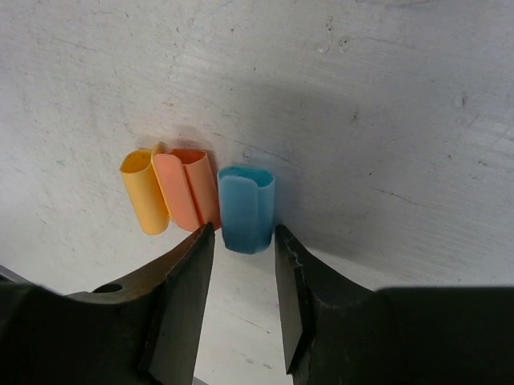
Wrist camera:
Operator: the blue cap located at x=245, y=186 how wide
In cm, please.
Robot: My estimate is 2.3 centimetres.
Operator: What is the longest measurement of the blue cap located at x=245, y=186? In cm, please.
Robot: I'd say 4.0 centimetres.
